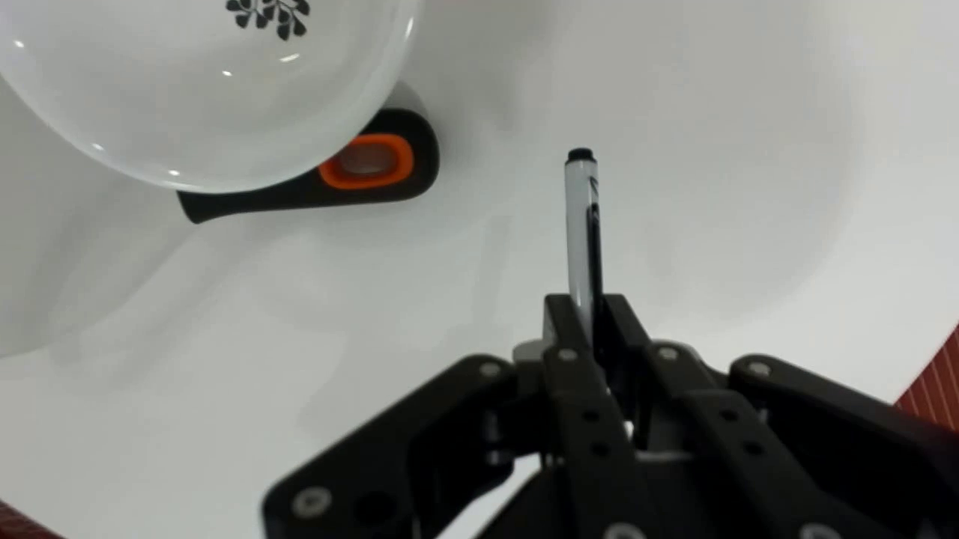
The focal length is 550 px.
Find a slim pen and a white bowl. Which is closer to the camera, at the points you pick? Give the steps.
Slim pen: pixel (581, 224), depth ≈ 16.4 cm
White bowl: pixel (173, 98), depth ≈ 20.4 cm
Compare the depths: 16.4 < 20.4
Answer: slim pen
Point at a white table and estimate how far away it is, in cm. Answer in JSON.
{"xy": [712, 187], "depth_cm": 23.5}
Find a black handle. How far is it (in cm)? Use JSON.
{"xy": [300, 194], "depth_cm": 22.3}
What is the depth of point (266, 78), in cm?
22.0
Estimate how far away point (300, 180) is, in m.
0.219
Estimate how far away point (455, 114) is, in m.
0.229
